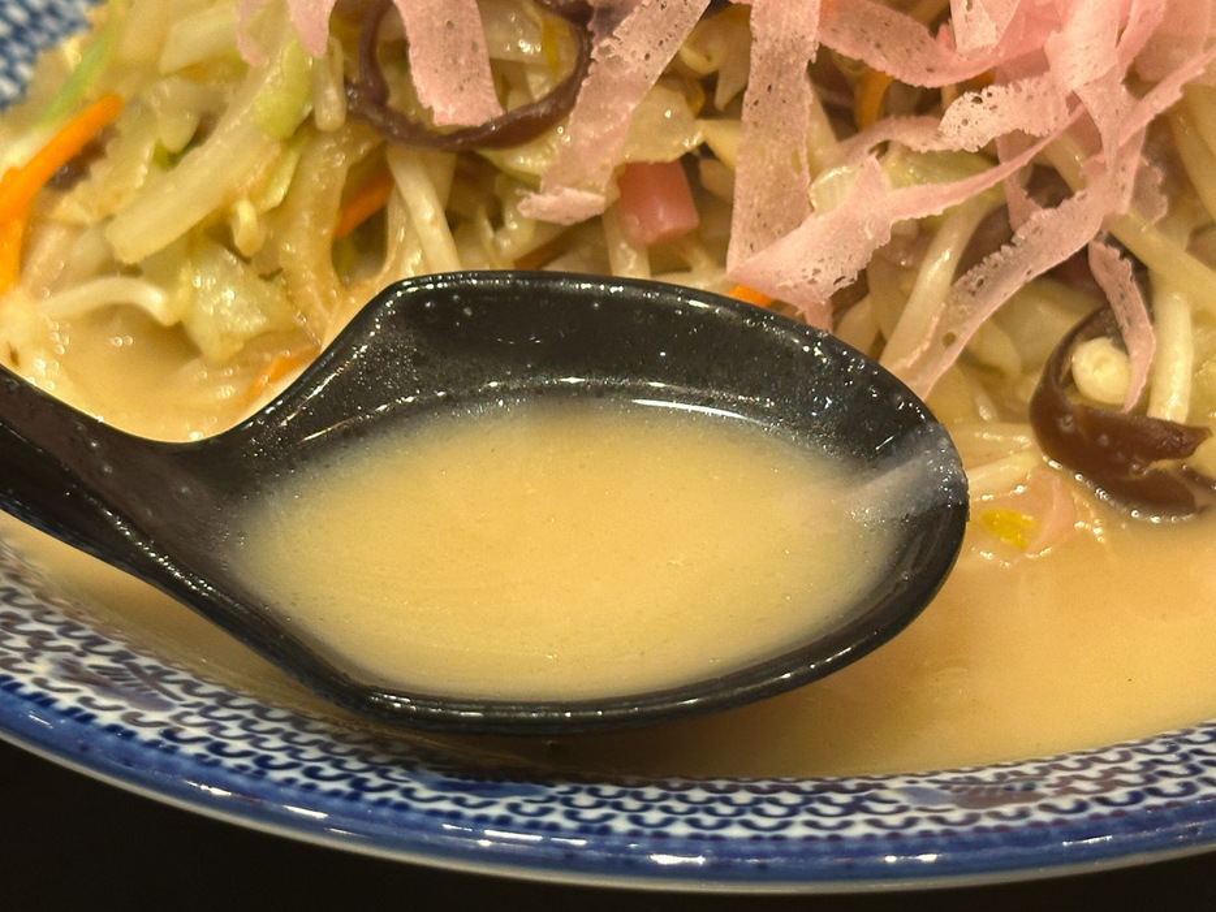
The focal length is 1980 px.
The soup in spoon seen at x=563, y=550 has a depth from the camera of 17.0 cm.
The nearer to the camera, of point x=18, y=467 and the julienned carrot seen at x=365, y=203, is point x=18, y=467.
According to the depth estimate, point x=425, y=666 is 15.8 cm from the camera.
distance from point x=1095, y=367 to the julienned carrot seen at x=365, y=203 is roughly 7.7 cm
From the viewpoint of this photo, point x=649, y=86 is 19.1 cm away.
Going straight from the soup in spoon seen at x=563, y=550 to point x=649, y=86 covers 4.9 cm.
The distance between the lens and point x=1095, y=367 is 19.5 cm.
